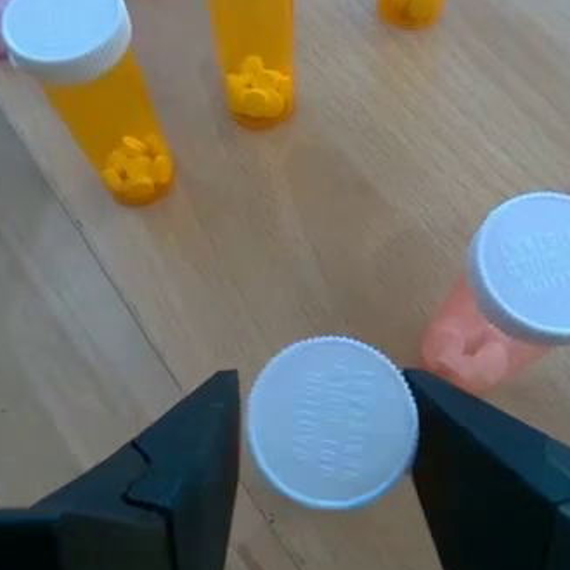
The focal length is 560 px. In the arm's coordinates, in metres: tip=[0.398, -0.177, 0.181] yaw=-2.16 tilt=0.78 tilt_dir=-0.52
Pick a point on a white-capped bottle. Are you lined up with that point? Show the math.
White-capped bottle: at (333, 420)
Spot straight below the gripper: (331, 391)
Gap right in the image ≈ -0.001 m
Gap up in the image ≈ -0.010 m
Image right, in the arm's axes = (cos(yaw), sin(yaw)) = (cos(-2.16), sin(-2.16)) = (-0.556, -0.831)
Image up, in the arm's axes = (-sin(yaw), cos(yaw)) = (0.831, -0.556)
Move = gap right × image right + gap up × image up = -0.001 × (-0.556, -0.831) + (-0.010) × (0.831, -0.556) = (-0.008, 0.006) m
Goal = tip + move = (0.398, -0.177) + (-0.008, 0.006) = (0.390, -0.171) m
Distance to move = √((-0.008)² + 0.006²) = 0.010 m
Lined up (within 0.02 m)? 0.010 < 0.02, so yes
